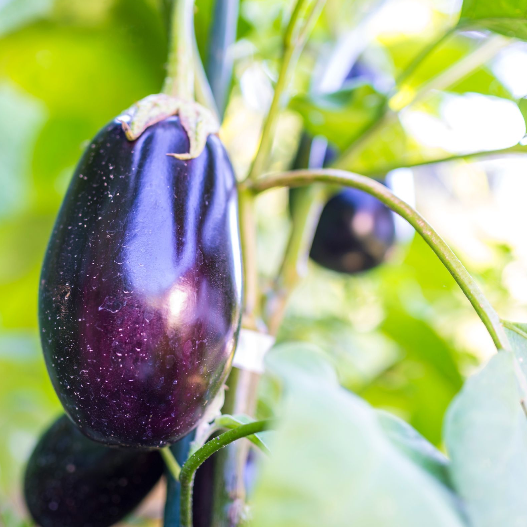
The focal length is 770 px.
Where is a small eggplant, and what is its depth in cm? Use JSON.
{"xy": [144, 280], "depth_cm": 27.3}
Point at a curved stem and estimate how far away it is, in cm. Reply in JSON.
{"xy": [411, 219], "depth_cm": 28.7}
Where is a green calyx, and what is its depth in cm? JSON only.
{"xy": [176, 86], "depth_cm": 33.6}
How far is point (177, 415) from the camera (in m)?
0.280
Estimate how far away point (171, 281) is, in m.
0.273
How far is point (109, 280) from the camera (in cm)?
27.5
